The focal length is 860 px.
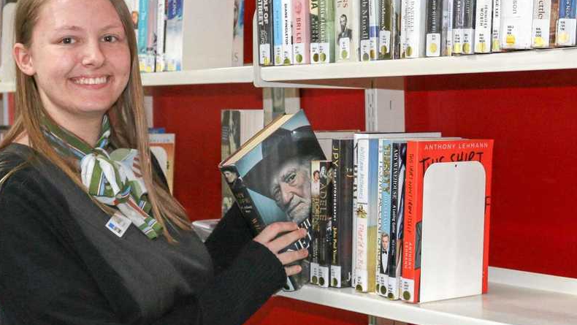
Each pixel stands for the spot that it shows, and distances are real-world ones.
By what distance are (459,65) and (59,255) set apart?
0.70 m

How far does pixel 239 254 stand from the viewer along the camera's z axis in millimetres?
1509

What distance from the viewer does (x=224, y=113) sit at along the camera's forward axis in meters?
2.05

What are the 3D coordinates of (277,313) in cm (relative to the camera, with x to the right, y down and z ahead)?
(-3, 40, 230)

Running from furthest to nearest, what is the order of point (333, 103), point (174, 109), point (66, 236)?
point (174, 109), point (333, 103), point (66, 236)

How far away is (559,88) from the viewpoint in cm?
164

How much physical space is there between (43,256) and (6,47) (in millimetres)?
1292

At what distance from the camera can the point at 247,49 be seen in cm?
227

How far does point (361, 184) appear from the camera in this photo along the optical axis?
1511mm

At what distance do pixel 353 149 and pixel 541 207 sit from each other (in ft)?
1.34

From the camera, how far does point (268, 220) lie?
160 centimetres

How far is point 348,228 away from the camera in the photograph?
61.0 inches

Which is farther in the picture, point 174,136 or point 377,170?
point 174,136

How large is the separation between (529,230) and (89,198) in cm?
84

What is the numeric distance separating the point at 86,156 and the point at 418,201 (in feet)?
1.97

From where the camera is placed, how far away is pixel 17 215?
1.37 m

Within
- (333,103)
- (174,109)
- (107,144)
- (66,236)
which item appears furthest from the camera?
(174,109)

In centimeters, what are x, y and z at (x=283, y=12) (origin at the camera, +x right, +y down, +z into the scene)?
(-1, -28, 163)

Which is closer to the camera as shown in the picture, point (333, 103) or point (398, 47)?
point (398, 47)

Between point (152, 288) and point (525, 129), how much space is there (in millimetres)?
777

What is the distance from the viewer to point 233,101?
2.36 m

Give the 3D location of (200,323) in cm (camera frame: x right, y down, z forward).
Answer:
(-15, 27, 142)

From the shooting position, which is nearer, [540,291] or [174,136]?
[540,291]
